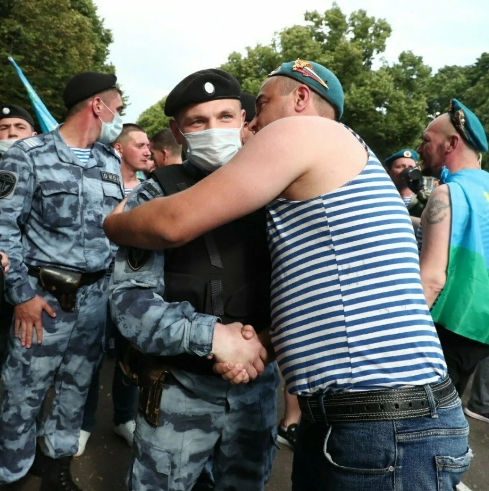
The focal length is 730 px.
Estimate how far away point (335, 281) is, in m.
1.466
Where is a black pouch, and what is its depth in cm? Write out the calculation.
Pixel: (147, 381)
Opposite edges: (132, 346), (157, 426)
Size in the image = √((157 - 132)² + (426 - 346)²) = 84 px
Actual size ≈ 19.6 cm
Distance from the camera = focal length × actual size / size in the image = 730 × 19.6 / 84 = 170.3 cm
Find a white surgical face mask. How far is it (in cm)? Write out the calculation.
Pixel: (212, 147)
Opposite edges: (187, 154), (240, 139)
Size in the image = √((240 - 187)² + (154 - 139)²) = 55 px
Actual size ≈ 13.6 cm
Distance from the camera = focal length × actual size / size in the image = 730 × 13.6 / 55 = 180.5 cm
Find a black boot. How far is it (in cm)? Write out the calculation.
Pixel: (38, 462)
Opposite edges: (37, 476), (38, 444)
Size in the image = √((38 - 37)² + (476 - 444)²) = 32 px
Actual size ≈ 11.4 cm
Distance from the camera = focal length × actual size / size in the image = 730 × 11.4 / 32 = 260.1 cm
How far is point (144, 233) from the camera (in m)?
1.565
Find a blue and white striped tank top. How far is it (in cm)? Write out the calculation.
Pixel: (349, 291)
Opposite edges: (365, 146), (365, 390)
Size in the image = 390 - 146 = 244 px
Actual size ≈ 49.1 cm
Distance from the camera = focal length × actual size / size in the image = 730 × 49.1 / 244 = 146.9 cm
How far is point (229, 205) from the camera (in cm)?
148.4
